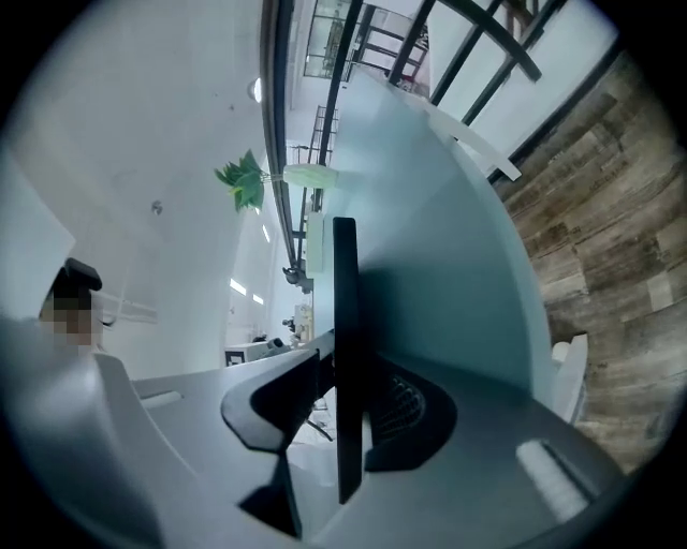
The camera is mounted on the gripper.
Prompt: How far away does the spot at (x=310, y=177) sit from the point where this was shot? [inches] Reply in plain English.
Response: From the lens, the spot at (x=310, y=177) is about 13 inches away.

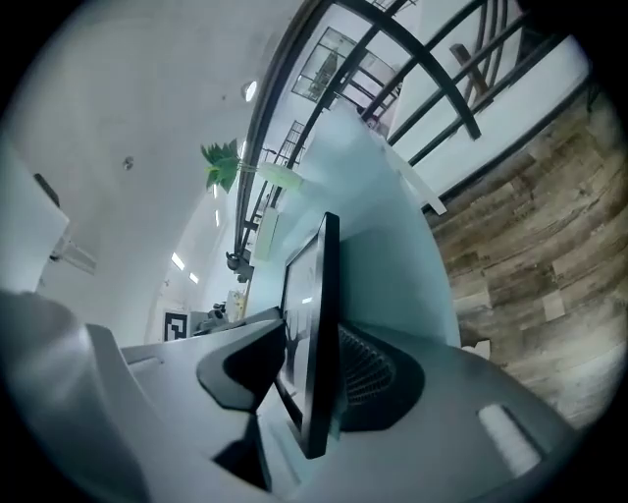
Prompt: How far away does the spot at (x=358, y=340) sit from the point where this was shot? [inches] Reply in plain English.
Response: From the lens, the spot at (x=358, y=340) is about 3 inches away.

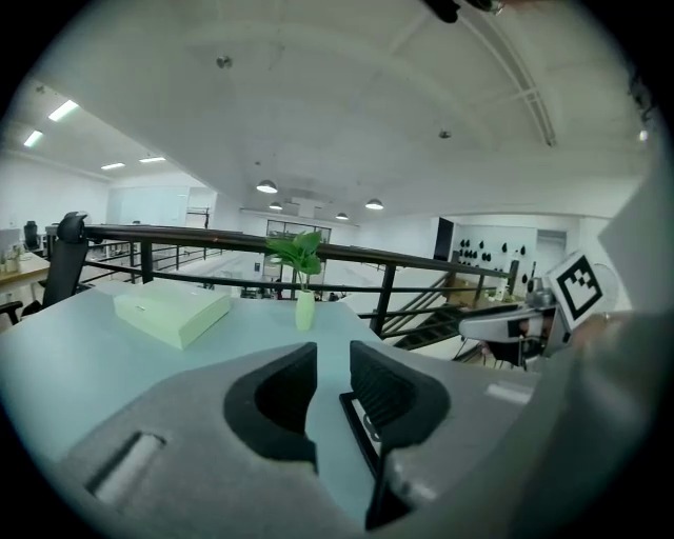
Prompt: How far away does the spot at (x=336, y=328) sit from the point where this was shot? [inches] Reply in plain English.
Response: From the lens, the spot at (x=336, y=328) is about 20 inches away.

